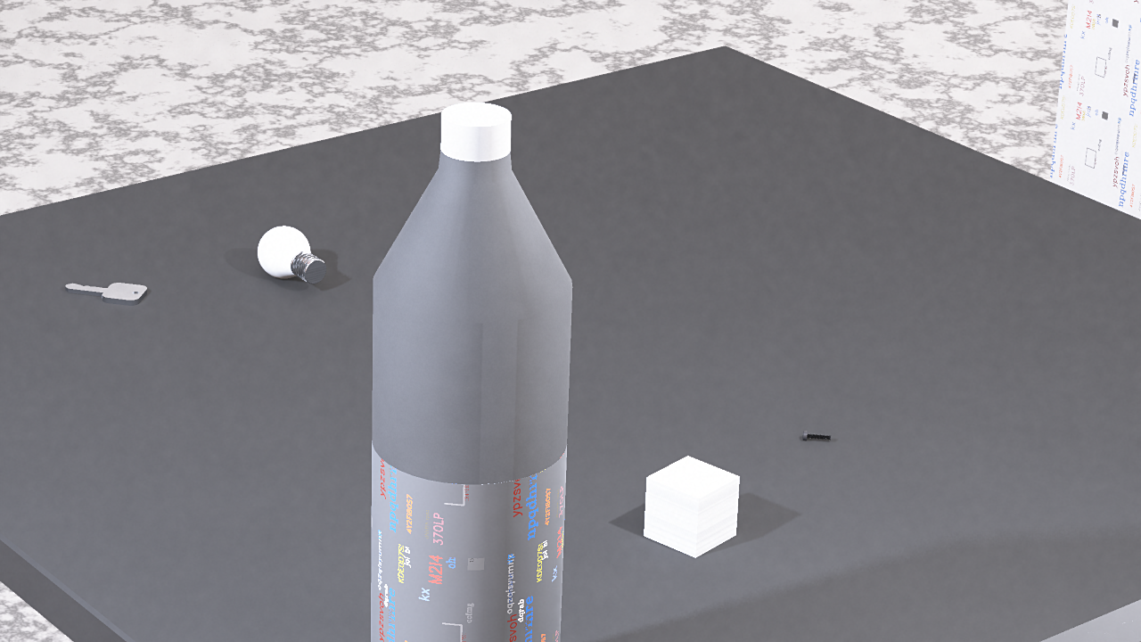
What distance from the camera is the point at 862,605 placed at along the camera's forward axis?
1540 millimetres

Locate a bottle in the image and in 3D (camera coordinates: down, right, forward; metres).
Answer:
(470,405), at (0.036, -0.043, 1.296)

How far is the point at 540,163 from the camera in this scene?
2.100 m

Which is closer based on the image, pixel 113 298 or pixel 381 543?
pixel 381 543

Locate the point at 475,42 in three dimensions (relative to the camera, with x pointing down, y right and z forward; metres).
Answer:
(-0.454, -0.155, 4.882)

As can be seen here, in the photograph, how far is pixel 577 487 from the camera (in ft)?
5.416

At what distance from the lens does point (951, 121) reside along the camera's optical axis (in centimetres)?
461.1

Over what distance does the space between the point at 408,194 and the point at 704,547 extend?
53.0 centimetres

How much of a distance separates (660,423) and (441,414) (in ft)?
1.446

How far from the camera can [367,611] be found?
1.518 meters

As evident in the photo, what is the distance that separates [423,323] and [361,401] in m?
0.461

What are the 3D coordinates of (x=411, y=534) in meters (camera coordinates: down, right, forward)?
(0.095, -0.071, 1.330)

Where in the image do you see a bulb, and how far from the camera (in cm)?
(290, 256), 187.7 cm

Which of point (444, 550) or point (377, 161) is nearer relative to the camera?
point (444, 550)

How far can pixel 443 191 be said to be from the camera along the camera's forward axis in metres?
1.288

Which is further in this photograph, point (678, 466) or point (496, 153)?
point (678, 466)

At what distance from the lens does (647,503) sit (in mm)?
1592

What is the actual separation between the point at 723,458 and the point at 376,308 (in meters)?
0.424

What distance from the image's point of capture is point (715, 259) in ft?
6.407
